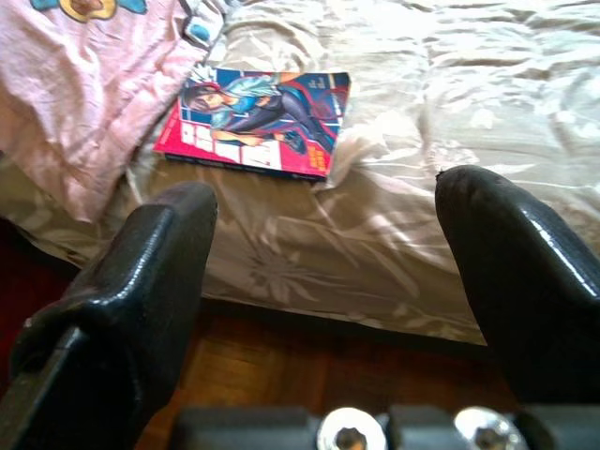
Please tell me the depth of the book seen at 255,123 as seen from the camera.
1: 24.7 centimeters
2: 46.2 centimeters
2

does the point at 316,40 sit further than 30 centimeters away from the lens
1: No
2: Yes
2

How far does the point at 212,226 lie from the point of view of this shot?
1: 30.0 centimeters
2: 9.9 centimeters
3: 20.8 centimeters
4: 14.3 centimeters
2

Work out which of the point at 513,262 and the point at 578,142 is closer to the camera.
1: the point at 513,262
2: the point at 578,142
1

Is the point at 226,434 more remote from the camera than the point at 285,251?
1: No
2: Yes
1

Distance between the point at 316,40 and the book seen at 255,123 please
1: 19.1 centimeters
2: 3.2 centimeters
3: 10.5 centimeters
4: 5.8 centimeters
1

